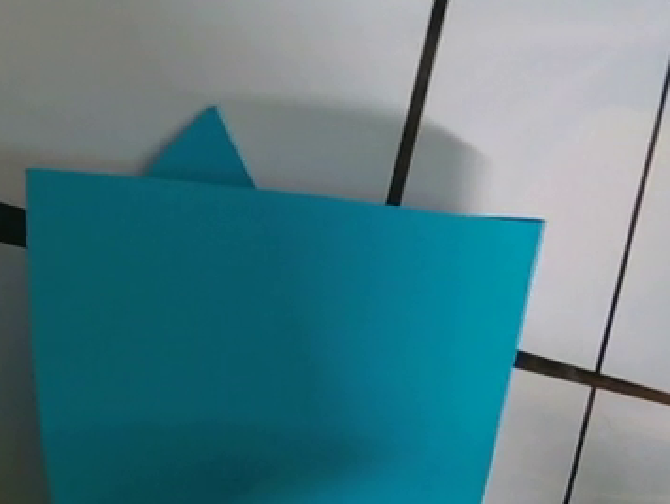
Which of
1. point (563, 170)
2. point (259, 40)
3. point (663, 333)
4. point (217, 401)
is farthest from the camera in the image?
point (663, 333)

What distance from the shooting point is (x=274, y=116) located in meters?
0.104

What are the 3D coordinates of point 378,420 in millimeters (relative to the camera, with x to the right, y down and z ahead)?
(6, 23, 99)

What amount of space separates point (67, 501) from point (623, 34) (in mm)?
163

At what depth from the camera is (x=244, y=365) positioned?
82mm

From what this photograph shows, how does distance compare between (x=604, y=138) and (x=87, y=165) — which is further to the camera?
(x=604, y=138)

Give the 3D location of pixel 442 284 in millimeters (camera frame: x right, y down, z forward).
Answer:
(15, 5, 105)

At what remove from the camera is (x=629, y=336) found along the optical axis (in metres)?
0.210

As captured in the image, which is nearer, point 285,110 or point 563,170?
point 285,110

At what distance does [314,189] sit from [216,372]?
0.131ft

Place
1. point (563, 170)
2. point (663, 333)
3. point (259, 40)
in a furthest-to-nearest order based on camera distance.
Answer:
point (663, 333) → point (563, 170) → point (259, 40)

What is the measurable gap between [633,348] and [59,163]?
179mm

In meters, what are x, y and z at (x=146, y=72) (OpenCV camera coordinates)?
(-0.022, -0.021, 0.089)

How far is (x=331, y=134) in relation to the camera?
11.3 cm

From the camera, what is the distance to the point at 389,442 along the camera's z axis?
0.102 m

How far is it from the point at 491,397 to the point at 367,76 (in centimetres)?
5.4

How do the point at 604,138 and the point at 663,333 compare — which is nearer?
the point at 604,138

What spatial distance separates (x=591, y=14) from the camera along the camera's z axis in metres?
0.168

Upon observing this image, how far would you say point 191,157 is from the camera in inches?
3.70

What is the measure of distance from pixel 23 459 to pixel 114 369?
2.0 cm

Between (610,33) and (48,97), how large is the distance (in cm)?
13.7

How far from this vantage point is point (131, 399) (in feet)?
0.239

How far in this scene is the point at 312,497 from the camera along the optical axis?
0.091 metres
